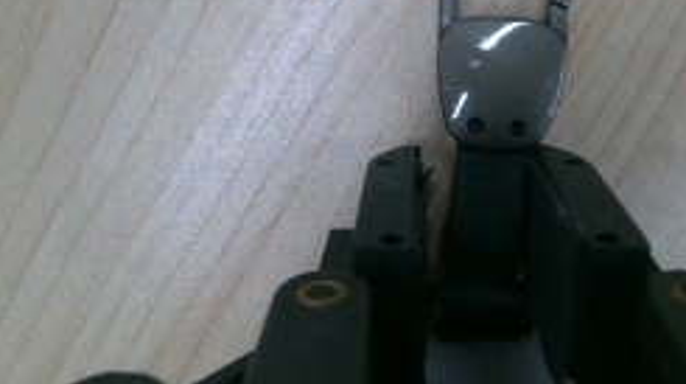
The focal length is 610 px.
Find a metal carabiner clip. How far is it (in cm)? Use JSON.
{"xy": [499, 57], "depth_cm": 8.5}
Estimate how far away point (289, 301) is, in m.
0.069
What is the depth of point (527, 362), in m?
0.092
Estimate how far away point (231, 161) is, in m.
0.112
